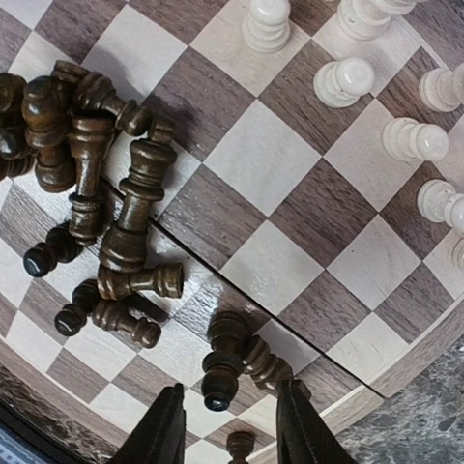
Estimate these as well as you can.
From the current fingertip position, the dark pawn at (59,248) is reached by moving 0.066 meters to the left, 0.032 meters up and 0.039 meters forward.
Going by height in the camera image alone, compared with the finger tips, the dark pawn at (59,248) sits higher.
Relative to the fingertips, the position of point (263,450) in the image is lower.
